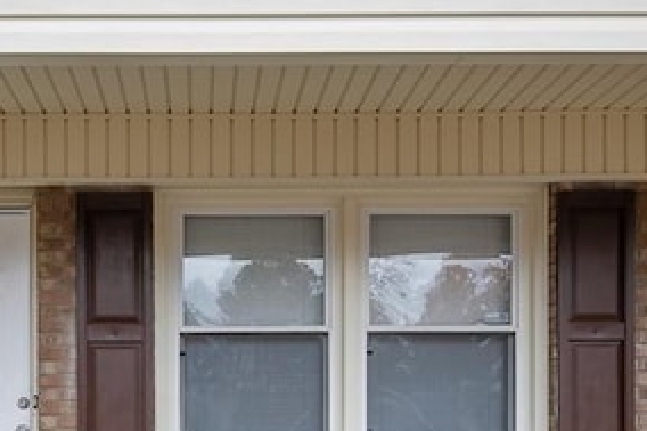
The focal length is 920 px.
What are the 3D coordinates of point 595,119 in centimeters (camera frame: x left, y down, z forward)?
(-130, -45, 478)

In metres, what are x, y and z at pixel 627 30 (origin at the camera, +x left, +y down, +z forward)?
(-0.98, -0.59, 3.29)

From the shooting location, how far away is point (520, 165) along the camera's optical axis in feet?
15.4

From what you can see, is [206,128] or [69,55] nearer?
[69,55]

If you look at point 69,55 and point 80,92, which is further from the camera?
point 80,92

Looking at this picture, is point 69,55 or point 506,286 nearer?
point 69,55

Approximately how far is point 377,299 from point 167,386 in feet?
3.75

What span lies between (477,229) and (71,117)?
2.10 metres

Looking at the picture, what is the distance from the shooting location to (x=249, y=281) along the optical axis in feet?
15.2

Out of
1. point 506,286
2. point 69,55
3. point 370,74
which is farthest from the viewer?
point 506,286

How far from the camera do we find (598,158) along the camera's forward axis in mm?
4761

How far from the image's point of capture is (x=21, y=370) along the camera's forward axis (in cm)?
440

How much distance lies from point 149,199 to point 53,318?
749 mm

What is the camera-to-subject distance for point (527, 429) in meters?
4.70

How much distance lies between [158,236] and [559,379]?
2.08 m

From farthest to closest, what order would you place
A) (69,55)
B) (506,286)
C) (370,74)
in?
(506,286)
(370,74)
(69,55)

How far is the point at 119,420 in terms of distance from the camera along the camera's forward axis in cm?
432

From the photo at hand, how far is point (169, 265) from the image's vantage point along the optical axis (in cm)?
453

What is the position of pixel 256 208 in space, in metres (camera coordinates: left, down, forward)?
(0.34, -0.03, 4.64)

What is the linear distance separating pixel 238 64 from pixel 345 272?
1669mm

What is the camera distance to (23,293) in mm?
4446

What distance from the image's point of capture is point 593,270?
15.5ft

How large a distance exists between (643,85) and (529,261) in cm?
96
